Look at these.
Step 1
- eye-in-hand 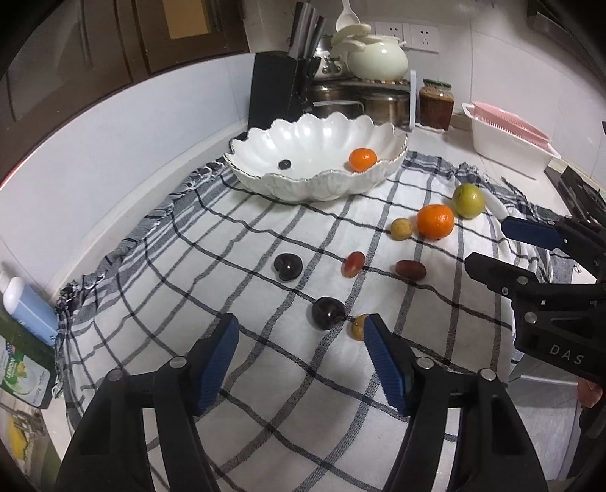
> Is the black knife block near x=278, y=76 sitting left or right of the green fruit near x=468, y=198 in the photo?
Left.
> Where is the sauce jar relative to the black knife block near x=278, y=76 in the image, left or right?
Right.
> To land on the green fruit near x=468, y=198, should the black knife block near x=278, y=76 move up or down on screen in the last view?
Down.
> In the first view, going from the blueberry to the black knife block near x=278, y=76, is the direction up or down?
Up.
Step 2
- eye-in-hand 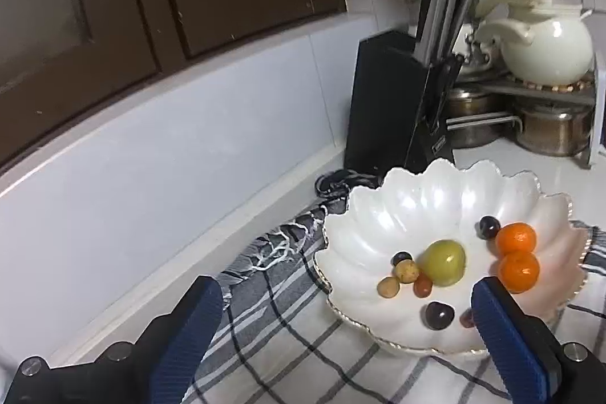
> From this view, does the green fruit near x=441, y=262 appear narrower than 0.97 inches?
No.
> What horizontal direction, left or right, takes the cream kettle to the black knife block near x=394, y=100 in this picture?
Left.
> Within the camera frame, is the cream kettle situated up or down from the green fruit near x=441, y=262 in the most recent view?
Up.
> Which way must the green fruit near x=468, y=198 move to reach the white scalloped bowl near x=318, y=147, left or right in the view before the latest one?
Left.
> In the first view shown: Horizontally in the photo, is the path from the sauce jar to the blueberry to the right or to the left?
Left.
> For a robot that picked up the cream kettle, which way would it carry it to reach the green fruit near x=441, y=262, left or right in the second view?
Left.
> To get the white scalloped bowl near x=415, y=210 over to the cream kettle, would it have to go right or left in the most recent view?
Right.
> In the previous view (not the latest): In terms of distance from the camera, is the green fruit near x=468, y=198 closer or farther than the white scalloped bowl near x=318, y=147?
Closer.
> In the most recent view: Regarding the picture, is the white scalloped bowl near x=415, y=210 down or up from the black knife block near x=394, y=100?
Down.
